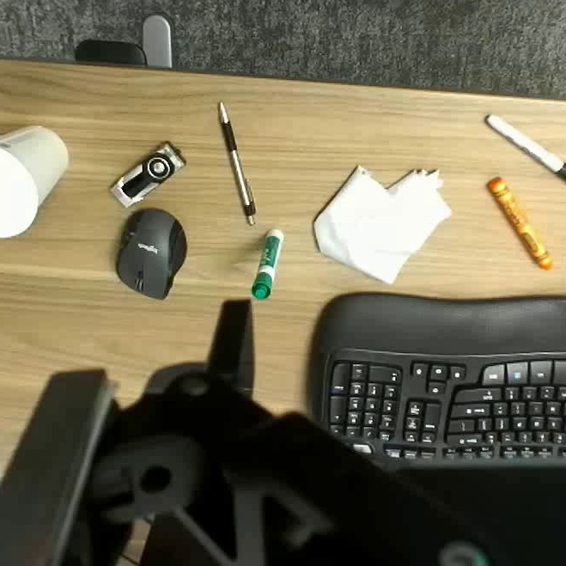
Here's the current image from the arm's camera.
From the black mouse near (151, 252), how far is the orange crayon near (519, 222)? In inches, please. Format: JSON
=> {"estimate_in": 14.9}
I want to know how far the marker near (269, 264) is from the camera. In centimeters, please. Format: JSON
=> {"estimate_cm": 62.5}
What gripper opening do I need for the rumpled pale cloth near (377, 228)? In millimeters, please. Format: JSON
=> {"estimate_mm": 107}
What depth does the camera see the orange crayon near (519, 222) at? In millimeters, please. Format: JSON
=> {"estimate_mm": 643}
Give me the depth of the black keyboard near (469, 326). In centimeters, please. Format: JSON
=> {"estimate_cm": 68.6}
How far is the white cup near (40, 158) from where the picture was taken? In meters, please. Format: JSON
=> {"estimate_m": 0.579}
